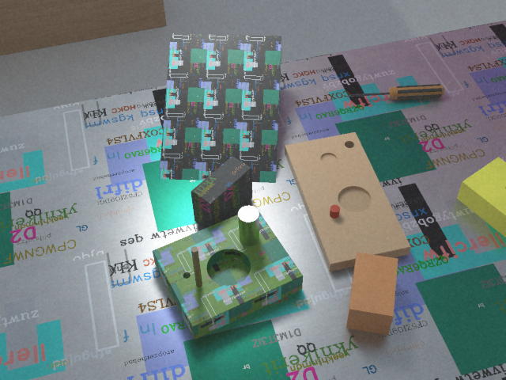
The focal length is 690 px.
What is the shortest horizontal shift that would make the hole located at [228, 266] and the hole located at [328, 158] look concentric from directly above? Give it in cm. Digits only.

21.4

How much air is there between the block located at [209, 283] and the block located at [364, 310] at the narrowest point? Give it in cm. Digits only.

5.4

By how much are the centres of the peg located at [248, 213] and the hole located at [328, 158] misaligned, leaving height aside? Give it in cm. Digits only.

16.9

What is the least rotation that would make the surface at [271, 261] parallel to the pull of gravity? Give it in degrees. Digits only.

90

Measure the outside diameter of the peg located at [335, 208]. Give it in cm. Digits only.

1.2

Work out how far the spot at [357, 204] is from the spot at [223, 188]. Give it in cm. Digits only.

16.9

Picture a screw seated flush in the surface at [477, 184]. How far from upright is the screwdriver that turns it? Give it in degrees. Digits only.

0

